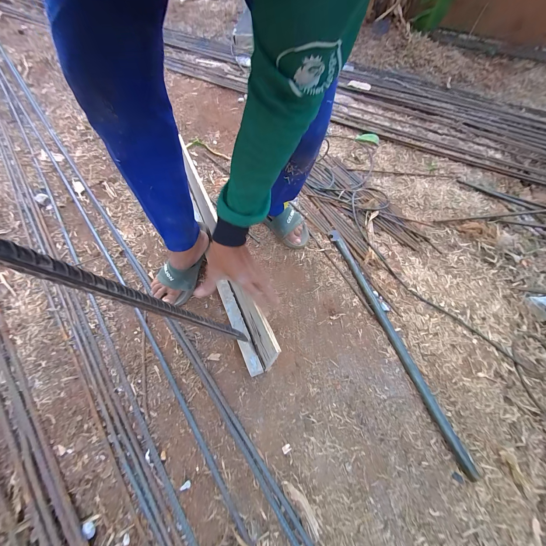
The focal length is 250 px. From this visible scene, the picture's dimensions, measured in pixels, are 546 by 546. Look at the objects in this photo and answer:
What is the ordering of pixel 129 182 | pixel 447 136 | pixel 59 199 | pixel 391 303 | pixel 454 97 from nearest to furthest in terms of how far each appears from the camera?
1. pixel 129 182
2. pixel 391 303
3. pixel 59 199
4. pixel 447 136
5. pixel 454 97

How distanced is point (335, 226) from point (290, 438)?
2.244ft

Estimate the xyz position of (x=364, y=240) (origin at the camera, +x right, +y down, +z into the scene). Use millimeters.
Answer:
(328, -115, 893)

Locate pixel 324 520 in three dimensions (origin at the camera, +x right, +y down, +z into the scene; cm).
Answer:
(11.0, 52.6, 53.0)

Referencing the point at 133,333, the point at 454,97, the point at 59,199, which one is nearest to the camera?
the point at 133,333

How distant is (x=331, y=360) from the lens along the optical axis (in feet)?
2.275

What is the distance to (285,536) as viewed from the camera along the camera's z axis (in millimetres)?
516

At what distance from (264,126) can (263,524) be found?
73.9 cm

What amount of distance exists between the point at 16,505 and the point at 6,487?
43 mm

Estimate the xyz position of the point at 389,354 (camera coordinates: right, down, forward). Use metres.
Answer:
(0.328, 0.230, 0.705)

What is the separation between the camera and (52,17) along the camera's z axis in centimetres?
31.1

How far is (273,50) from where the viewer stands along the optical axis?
0.817 ft

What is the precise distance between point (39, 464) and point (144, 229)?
2.160 ft

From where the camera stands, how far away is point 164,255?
0.825m

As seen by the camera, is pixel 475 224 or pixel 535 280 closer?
pixel 535 280

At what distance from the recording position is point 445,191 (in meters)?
1.056

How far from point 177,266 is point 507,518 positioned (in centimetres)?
97.0

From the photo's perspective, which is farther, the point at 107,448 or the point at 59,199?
the point at 59,199

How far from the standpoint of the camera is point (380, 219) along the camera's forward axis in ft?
3.114

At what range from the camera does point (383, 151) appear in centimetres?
115.8

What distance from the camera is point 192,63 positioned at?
4.655 ft

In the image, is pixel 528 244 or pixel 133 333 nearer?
pixel 133 333

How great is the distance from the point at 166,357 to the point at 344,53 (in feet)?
2.302
